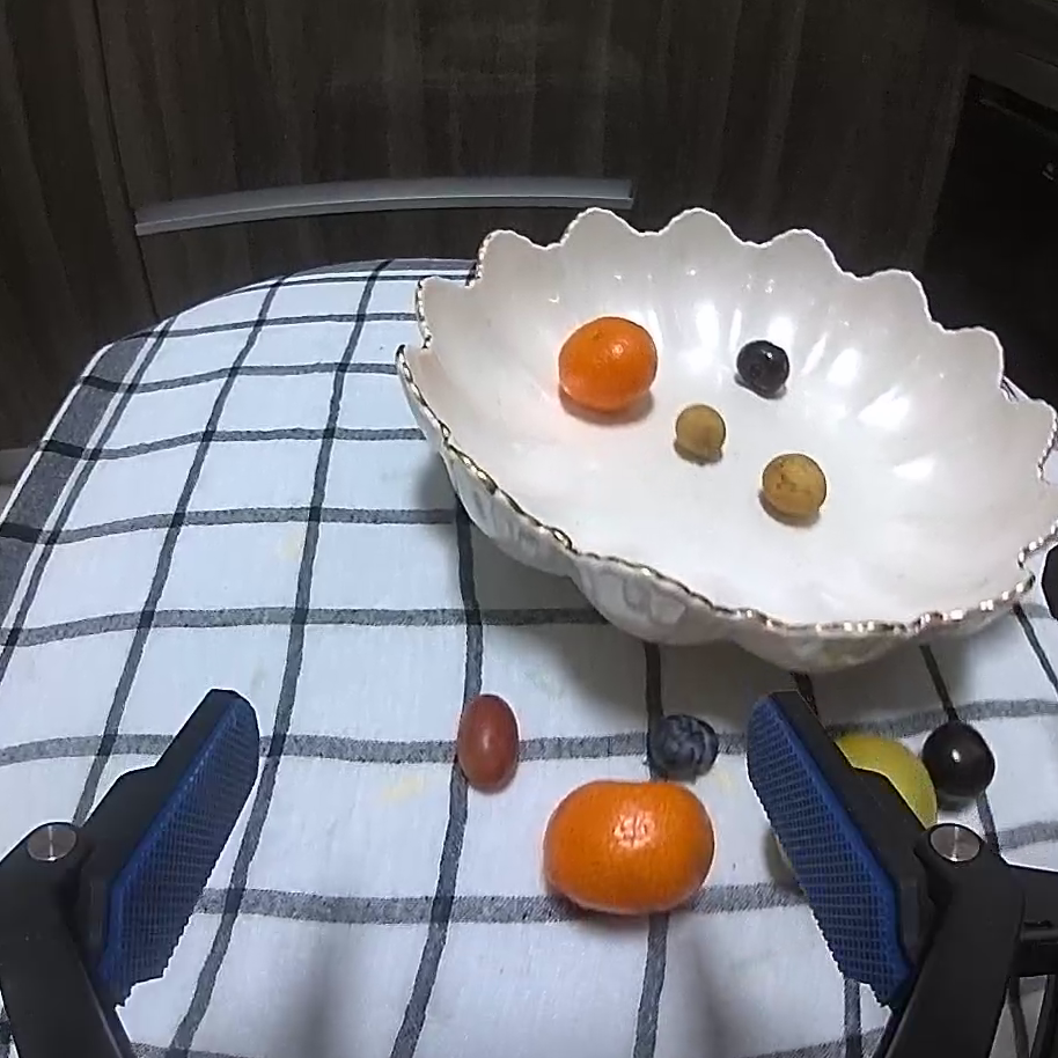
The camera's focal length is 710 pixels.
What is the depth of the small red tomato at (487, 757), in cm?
22.0
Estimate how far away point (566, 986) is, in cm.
15.9
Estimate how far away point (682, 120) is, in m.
0.682
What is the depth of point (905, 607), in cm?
23.2
